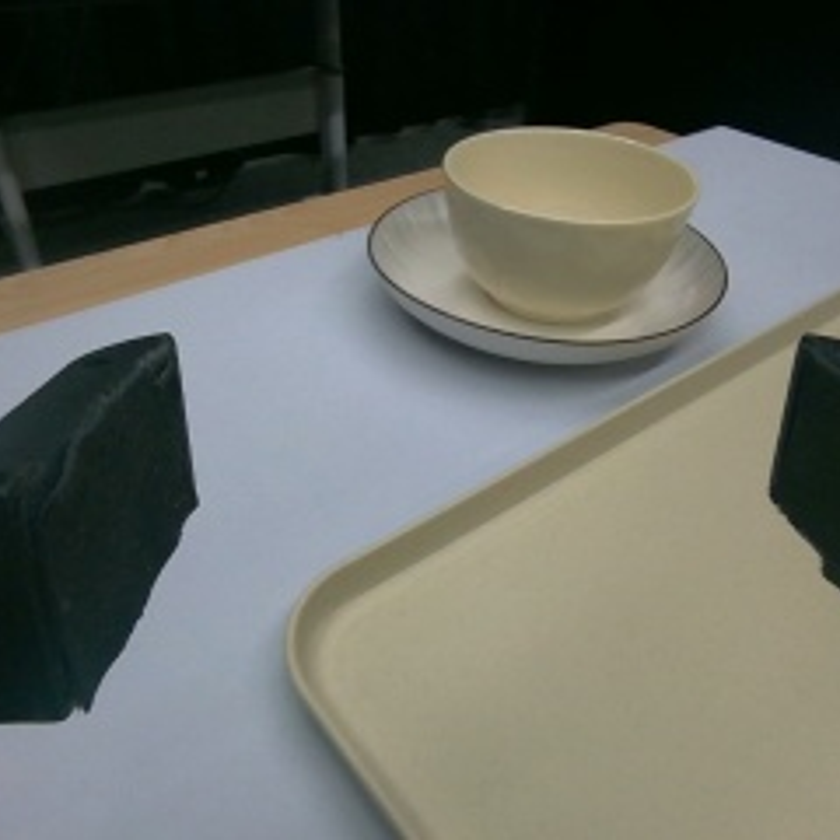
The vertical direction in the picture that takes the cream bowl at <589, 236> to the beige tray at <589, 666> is down.
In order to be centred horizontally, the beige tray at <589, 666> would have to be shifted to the left.
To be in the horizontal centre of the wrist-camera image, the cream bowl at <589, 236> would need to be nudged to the left.
